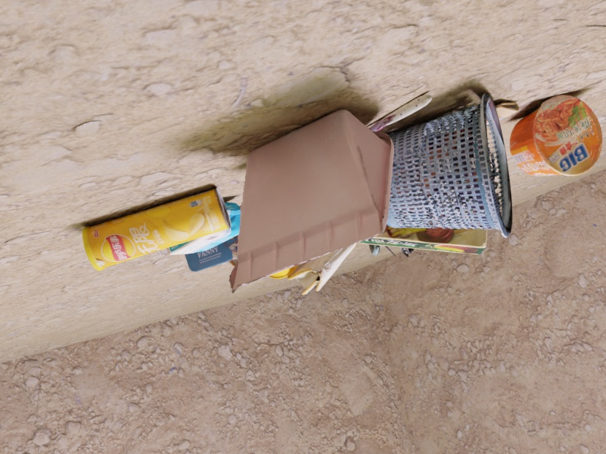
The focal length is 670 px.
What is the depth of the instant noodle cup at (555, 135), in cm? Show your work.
Edge pixels: (510, 136), (602, 136)
Physical span: about 17.5 cm
Span in the image = 602 - 510 = 92 px
Depth = focal length * physical span / span in the image = 670 * 17.5 / 92 = 127.4 cm
